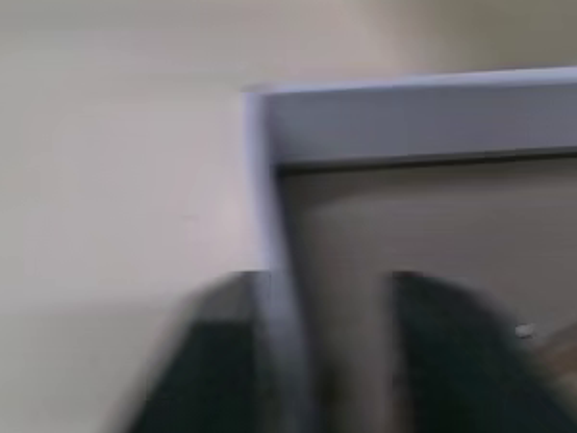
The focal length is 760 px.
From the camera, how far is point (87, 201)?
0.122 meters

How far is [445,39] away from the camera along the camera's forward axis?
145mm

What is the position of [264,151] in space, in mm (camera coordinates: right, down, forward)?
(-4, -10, 120)

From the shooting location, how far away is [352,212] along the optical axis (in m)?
0.119

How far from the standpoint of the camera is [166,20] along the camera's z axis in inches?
5.73

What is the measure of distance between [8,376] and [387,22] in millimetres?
94

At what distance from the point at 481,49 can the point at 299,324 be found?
6.9cm

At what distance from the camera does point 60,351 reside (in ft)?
0.353

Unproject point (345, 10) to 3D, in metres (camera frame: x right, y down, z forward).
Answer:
(0.011, -0.040, 0.149)

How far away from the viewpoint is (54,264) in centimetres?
11.6

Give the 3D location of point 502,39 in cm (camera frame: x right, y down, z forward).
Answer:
(4.0, -3.3, 14.6)

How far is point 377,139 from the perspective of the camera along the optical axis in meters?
0.121

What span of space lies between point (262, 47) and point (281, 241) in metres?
0.045

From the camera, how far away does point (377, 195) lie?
121 millimetres

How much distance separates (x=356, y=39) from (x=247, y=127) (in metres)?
0.034

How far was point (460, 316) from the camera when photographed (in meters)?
0.082
